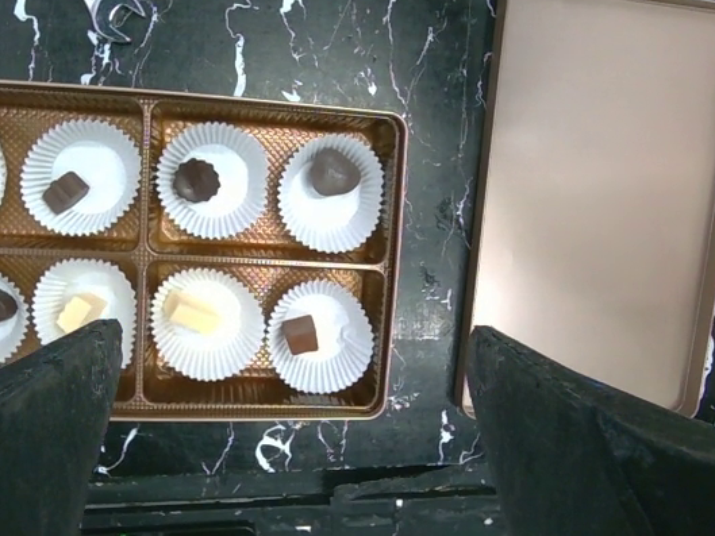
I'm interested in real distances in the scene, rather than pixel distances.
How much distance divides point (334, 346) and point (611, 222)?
0.782 ft

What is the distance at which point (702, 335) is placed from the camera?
499mm

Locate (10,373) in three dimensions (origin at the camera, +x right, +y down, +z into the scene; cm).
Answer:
(-6.2, 1.9, 9.8)

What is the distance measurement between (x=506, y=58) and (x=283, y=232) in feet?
0.68

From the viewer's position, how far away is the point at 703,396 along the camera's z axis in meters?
0.51

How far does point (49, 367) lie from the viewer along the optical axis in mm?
103

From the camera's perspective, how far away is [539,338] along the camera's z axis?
1.539ft

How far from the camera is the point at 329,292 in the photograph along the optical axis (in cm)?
39.4

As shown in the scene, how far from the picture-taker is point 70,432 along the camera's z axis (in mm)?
113

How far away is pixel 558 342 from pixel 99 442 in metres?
0.41

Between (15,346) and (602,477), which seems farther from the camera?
(15,346)

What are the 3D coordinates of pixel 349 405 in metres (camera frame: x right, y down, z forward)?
(-0.006, 0.092, 0.392)

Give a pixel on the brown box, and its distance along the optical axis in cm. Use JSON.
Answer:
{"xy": [143, 250], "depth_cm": 34.7}

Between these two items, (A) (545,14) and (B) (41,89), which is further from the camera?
(A) (545,14)

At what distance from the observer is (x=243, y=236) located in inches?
15.33

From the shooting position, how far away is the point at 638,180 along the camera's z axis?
46.9cm

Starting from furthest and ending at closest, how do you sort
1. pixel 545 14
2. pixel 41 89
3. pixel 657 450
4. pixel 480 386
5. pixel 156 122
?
pixel 545 14, pixel 156 122, pixel 41 89, pixel 480 386, pixel 657 450

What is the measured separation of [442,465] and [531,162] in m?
0.24
